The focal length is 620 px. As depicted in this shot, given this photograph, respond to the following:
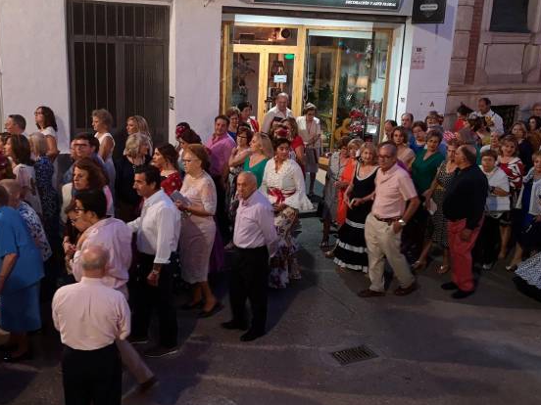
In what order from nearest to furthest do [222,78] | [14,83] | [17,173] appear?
1. [17,173]
2. [14,83]
3. [222,78]

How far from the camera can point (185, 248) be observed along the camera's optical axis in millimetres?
6363

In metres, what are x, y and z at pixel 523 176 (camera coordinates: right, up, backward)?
(3.37, 0.35, -8.34)

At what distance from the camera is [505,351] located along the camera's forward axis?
606 cm

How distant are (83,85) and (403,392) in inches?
297

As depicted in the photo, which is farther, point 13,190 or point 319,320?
point 319,320

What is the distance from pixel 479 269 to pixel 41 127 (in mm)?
6076

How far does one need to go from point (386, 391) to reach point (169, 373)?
186 cm

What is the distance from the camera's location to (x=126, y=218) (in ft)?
23.1

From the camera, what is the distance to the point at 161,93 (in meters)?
11.0

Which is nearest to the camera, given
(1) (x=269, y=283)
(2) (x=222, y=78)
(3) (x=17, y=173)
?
(3) (x=17, y=173)

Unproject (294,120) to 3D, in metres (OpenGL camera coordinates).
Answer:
(0.37, 1.26, -9.51)

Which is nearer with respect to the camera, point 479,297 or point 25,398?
point 25,398

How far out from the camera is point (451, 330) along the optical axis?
6.46m

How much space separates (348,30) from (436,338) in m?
8.49

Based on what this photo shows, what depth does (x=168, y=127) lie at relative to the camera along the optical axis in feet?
36.6

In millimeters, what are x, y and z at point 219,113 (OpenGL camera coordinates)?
(-941, 1621, -11292)

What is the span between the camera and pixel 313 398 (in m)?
5.08

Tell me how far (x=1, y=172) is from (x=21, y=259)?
4.68 ft

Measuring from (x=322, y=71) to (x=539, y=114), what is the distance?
15.3ft

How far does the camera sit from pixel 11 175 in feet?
19.9

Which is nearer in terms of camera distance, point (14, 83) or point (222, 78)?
point (14, 83)

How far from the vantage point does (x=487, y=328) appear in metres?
6.56
